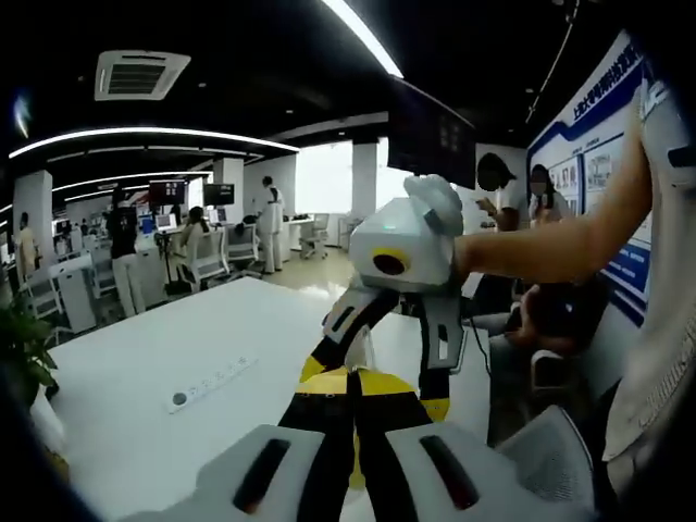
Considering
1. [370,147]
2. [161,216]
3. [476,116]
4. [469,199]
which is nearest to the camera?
[161,216]

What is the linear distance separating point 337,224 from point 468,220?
9.320 feet

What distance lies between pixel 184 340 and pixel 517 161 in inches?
202.68

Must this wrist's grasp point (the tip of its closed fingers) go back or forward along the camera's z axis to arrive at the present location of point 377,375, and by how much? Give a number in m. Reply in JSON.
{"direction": "back", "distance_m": 0.025}

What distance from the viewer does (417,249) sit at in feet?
0.461

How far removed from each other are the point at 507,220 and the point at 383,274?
1521 mm

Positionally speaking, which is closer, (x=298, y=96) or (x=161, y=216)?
(x=161, y=216)

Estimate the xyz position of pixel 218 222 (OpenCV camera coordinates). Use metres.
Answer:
(-2.204, -0.635, 3.274)

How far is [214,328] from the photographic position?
65.6 cm

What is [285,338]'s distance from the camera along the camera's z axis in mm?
655

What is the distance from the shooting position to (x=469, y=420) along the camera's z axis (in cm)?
34.4

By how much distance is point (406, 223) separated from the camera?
0.147 meters

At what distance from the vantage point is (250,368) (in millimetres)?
505

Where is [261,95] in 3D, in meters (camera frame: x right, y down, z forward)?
(-1.393, -2.533, 2.636)

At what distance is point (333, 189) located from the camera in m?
5.220

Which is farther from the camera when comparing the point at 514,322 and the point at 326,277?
the point at 326,277

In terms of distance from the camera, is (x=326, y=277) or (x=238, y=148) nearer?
(x=326, y=277)

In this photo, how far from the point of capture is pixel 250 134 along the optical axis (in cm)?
403.5

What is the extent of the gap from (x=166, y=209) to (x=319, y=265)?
286.7 cm

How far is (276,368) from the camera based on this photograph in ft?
1.706

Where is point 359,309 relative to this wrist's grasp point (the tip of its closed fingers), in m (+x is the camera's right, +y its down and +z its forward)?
(0.008, -0.010, 0.067)

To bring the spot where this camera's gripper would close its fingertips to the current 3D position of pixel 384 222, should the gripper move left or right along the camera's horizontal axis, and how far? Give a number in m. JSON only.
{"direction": "right", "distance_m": 0.024}

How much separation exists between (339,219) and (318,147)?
1.978 metres

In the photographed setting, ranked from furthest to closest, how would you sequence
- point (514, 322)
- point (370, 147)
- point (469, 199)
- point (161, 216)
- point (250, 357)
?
point (370, 147), point (469, 199), point (161, 216), point (514, 322), point (250, 357)

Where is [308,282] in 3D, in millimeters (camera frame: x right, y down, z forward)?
(-660, 310, 3368)

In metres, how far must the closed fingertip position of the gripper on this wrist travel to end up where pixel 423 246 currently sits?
0.077

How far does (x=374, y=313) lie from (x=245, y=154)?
6882 millimetres
